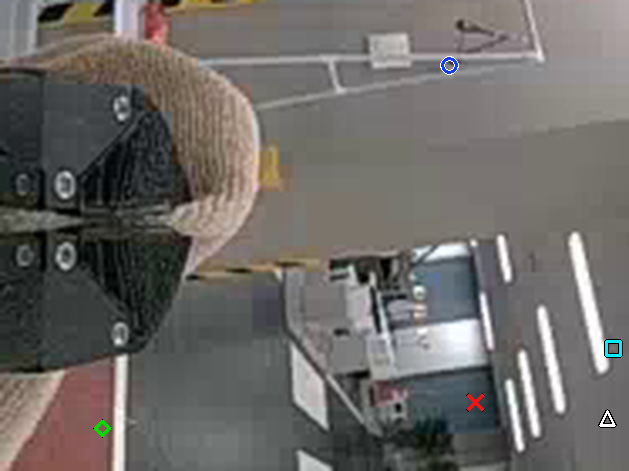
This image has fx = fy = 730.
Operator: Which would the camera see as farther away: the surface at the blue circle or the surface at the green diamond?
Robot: The surface at the green diamond
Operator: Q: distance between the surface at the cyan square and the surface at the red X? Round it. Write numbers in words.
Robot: Nine hundred fifteen centimetres
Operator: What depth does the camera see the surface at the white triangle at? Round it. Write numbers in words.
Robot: Six hundred six centimetres
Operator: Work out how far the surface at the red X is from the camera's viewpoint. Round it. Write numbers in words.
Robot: One thousand four hundred forty-one centimetres
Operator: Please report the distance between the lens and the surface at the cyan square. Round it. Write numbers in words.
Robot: Five hundred sixty-three centimetres
